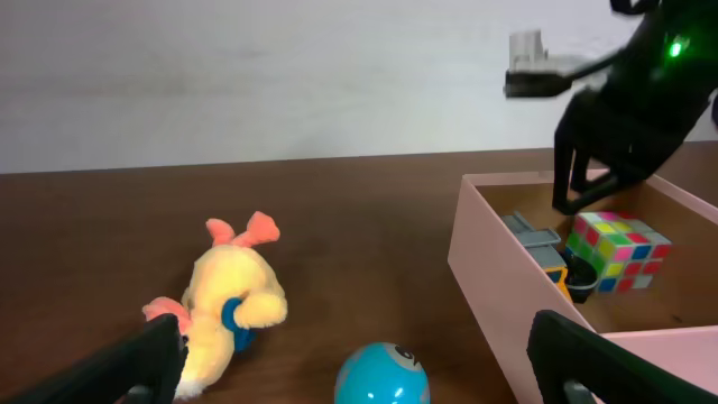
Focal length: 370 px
how far ahead of the gripper tips is the colour cube at (611, 240) along its axis
Answer in cm. Roughly is fine. Leave out the unit.
=> 21
Should the hand be moved left or right to match up with the box at (659, 319)?
=> right
If the gripper were to line up with the colour cube at (611, 240), would it shift left or right?
=> right
